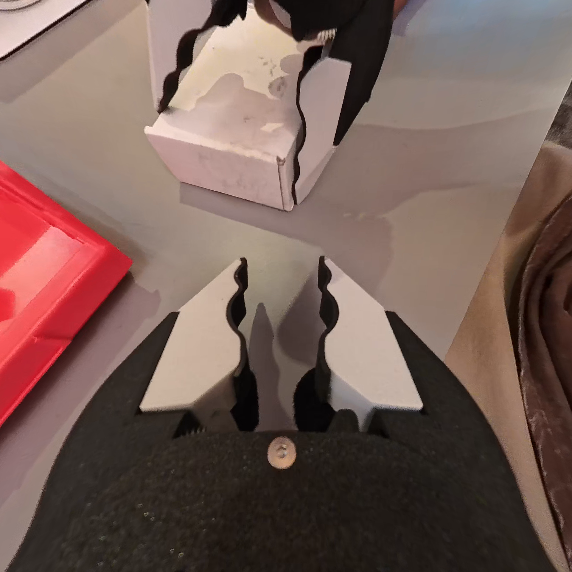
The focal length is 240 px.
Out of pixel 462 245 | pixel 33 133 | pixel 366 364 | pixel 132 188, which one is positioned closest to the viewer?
pixel 366 364

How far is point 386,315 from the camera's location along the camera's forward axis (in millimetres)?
92

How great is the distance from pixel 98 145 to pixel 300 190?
211 mm

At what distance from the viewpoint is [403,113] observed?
9.50 inches

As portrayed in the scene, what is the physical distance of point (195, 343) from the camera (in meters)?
0.079

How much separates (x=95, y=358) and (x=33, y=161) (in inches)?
8.22

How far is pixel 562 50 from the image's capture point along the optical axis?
0.264 m

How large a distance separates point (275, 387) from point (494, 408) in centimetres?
18.6

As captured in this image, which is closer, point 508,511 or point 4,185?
point 508,511

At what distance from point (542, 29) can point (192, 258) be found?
466mm

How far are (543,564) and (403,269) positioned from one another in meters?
0.172

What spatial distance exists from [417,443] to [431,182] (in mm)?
231

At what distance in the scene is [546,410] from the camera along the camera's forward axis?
199mm

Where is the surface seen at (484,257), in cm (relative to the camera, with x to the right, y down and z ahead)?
(16.1, -2.3, 19.5)

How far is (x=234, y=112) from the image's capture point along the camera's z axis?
0.565 ft

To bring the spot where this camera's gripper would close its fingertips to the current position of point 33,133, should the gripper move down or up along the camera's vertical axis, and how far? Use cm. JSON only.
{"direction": "up", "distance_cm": 13.8}

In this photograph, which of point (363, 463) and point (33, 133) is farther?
point (33, 133)

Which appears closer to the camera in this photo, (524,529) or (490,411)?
(524,529)

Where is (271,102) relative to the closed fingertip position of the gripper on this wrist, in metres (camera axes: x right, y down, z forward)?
(-0.011, -0.119, 0.022)

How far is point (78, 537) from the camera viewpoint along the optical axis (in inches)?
1.55

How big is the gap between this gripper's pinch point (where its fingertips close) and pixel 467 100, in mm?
271

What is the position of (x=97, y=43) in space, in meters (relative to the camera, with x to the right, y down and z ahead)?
(-0.220, -0.284, 0.281)

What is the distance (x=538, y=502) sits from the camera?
0.176m

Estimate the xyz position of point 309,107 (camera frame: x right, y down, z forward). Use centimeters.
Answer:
(1.4, -10.2, 13.6)

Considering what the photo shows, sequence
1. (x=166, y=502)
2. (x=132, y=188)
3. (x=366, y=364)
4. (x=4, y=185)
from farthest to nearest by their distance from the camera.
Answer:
(x=132, y=188) > (x=4, y=185) > (x=366, y=364) > (x=166, y=502)

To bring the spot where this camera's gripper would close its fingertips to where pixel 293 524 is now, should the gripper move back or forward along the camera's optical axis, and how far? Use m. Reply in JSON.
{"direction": "back", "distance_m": 0.112}

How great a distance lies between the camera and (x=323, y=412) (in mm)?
163
